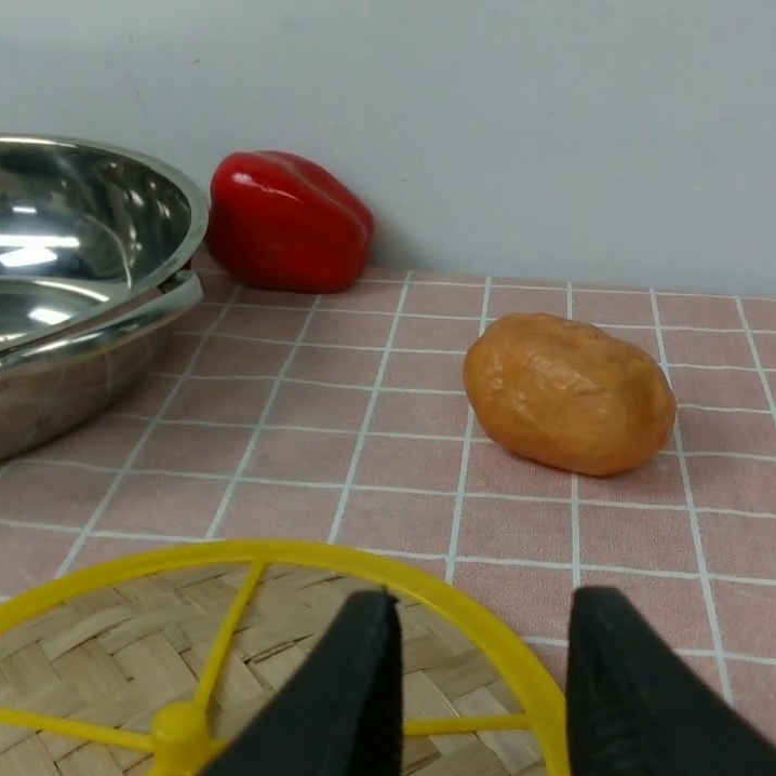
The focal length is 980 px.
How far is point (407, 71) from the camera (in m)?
0.497
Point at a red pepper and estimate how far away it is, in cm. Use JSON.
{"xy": [291, 225], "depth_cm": 49.7}
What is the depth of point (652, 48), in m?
0.478
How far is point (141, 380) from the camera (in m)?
0.446
